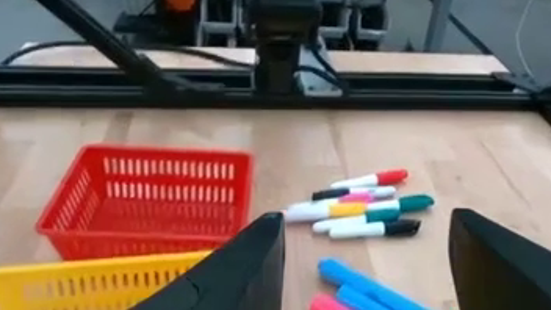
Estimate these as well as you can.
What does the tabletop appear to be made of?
The tabletop appears to be made of wood.
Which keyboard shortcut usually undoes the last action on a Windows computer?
Ctrl+Z
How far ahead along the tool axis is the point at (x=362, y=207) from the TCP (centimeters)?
32.9 cm
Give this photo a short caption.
Markers and baskets on a workbench
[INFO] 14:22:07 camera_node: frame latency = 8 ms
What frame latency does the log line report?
The log line reports a frame latency of 8 ms.
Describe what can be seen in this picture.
Dark gripper fingers reach over a wooden table holding a red basket, a yellow basket, a pile of white markers with colorful caps, and some blue and pink pens.
